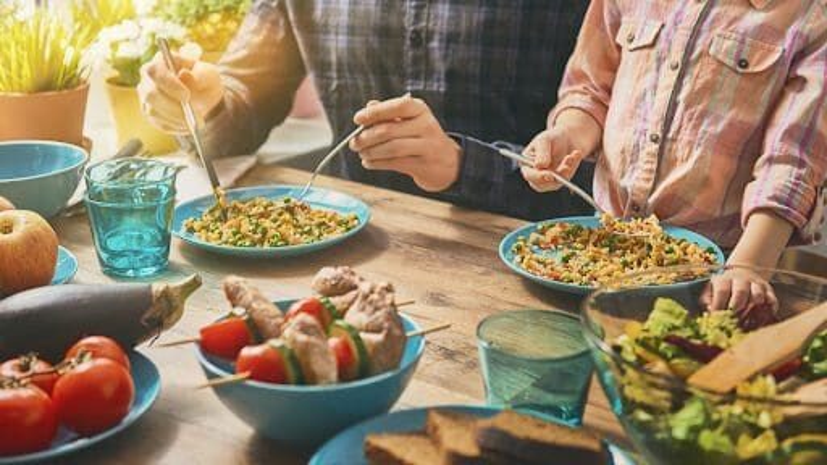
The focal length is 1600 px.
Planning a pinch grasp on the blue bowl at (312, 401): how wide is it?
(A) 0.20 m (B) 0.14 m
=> B
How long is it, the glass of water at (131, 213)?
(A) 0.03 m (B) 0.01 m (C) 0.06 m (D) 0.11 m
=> D
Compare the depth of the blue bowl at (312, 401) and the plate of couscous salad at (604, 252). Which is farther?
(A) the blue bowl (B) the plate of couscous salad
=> B
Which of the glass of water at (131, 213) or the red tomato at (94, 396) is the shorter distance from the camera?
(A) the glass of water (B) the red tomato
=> B
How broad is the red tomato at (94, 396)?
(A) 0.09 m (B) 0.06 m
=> B
